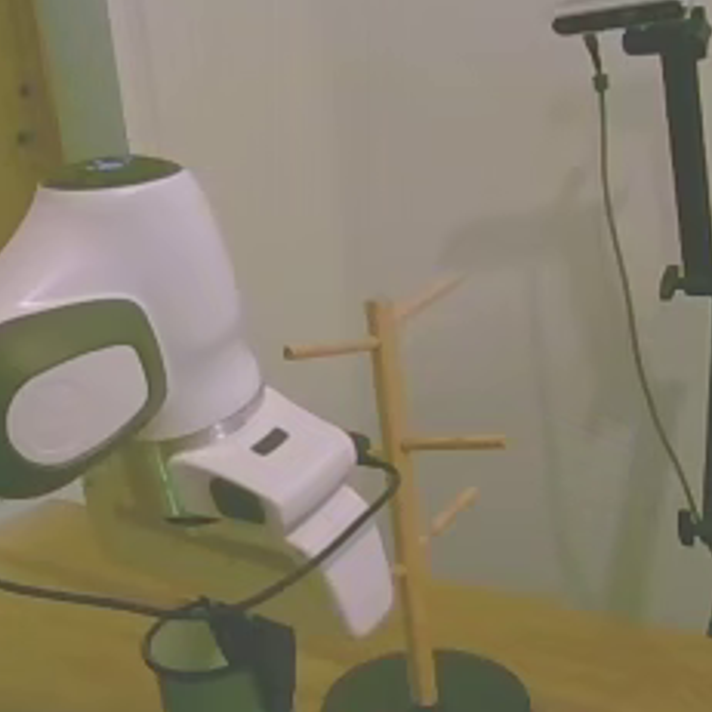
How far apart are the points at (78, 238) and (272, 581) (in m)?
0.208
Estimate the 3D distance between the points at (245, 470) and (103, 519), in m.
0.157
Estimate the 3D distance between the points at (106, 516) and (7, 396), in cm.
21.1
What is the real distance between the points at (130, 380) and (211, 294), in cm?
6.1
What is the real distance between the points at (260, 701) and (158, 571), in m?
0.098
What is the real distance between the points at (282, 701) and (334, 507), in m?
0.166
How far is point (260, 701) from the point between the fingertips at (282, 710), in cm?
1.9
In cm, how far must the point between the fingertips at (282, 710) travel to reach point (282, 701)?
2.1
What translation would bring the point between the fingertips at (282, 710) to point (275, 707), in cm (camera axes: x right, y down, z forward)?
-0.4, -0.7, -2.0
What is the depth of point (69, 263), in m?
0.541
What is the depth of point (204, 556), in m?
0.658
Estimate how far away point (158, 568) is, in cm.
69.7
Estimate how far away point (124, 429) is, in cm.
54.8
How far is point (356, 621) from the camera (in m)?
0.595
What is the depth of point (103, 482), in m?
0.691
